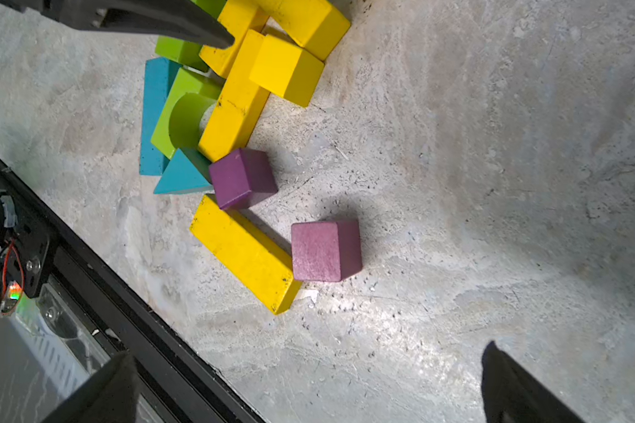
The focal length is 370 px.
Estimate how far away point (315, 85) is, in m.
0.247
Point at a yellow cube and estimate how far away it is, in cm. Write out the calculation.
Pixel: (288, 70)
Opposite edges: (257, 57), (316, 83)
Size in the image = sqrt((316 - 257)**2 + (83 - 57)**2) = 64 px
Actual size ~ 4.1 cm
Distance from the camera = focal length * actual size / size in the image = 370 * 4.1 / 64 = 23.7 cm
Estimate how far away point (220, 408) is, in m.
0.265
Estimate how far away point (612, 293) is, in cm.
16.8
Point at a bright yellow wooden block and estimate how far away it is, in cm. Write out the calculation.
Pixel: (241, 246)
Opposite edges: (200, 204), (294, 297)
Size in the image = sqrt((294 - 200)**2 + (297 - 204)**2) = 132 px
Actual size ~ 9.0 cm
Distance from the camera = focal length * actual size / size in the image = 370 * 9.0 / 132 = 25.2 cm
